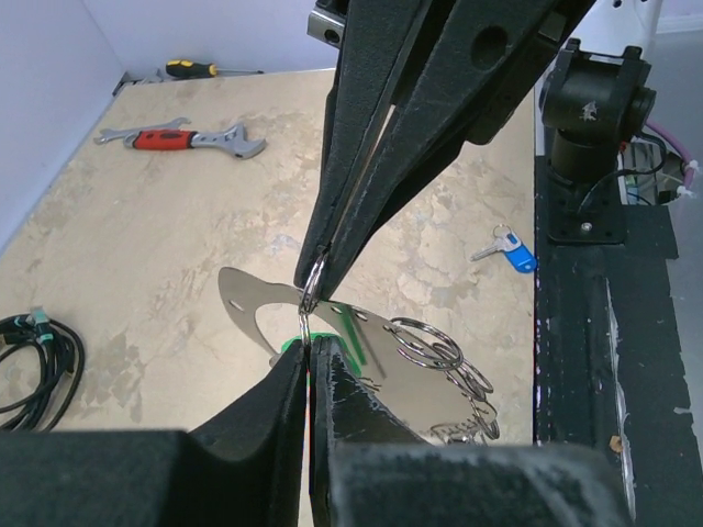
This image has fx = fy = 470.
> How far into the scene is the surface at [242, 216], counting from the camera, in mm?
595 mm
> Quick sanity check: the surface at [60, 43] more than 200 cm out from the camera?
no
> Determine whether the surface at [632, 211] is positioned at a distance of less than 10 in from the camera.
no
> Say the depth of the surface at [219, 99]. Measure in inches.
30.3 in
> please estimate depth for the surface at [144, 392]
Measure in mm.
477 mm
